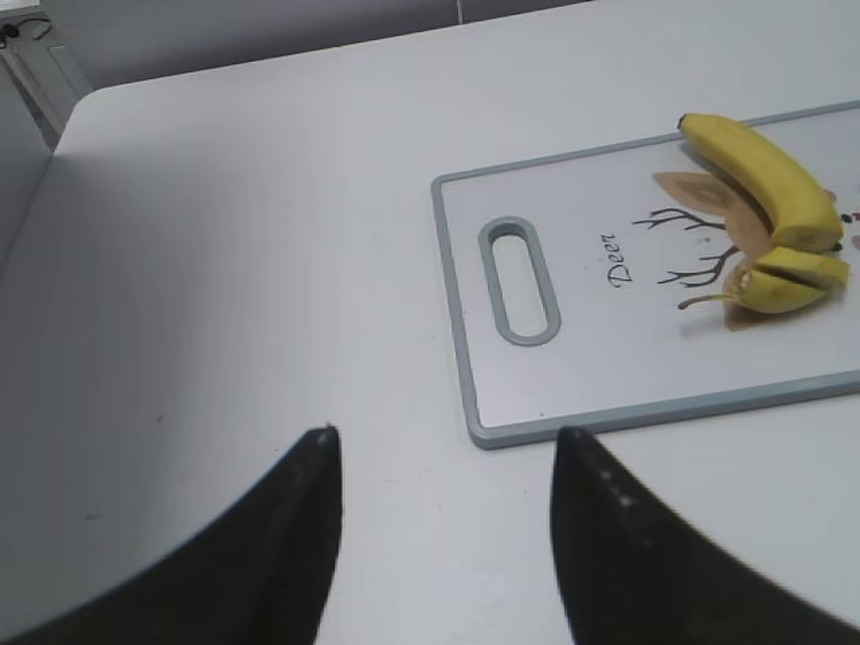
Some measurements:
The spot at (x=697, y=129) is 3.3 cm above the table.
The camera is 33.1 cm above the table.
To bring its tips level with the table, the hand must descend 21.9 cm.
